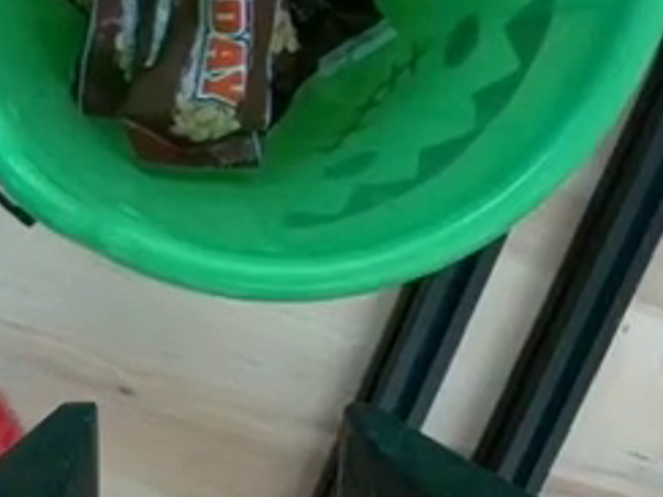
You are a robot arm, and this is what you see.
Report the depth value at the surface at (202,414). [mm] I'd say 329 mm.
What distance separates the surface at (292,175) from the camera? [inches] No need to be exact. I'd estimate 10 in.
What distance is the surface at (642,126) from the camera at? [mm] Around 348 mm.
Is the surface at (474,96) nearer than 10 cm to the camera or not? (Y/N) N
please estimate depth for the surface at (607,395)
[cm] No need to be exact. Maybe 37 cm.
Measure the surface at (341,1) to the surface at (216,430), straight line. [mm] About 159 mm.
